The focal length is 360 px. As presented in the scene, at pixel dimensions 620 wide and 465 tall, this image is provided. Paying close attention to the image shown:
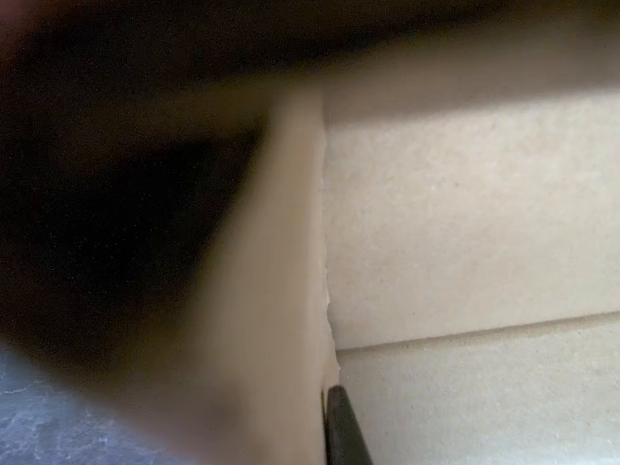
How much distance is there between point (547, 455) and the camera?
13.6cm

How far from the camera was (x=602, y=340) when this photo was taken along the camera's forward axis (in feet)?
0.455

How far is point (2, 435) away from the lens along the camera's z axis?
0.162 meters

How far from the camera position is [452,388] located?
14.5 centimetres

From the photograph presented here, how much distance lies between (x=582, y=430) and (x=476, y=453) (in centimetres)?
4.0

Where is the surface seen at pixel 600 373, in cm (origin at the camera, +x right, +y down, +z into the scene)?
(11.0, 4.9, 13.8)

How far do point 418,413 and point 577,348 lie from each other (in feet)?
0.215

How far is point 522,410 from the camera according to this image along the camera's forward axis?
140mm

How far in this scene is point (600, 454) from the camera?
0.134m

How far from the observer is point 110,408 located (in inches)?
6.58

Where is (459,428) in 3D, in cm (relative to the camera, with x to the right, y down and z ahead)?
(5.7, 6.9, 14.2)

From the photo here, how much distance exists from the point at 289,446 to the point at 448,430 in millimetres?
93

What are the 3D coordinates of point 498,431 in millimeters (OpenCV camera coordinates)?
(71, 70, 140)

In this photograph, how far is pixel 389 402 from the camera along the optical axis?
5.83 inches

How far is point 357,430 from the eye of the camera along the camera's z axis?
0.080 m
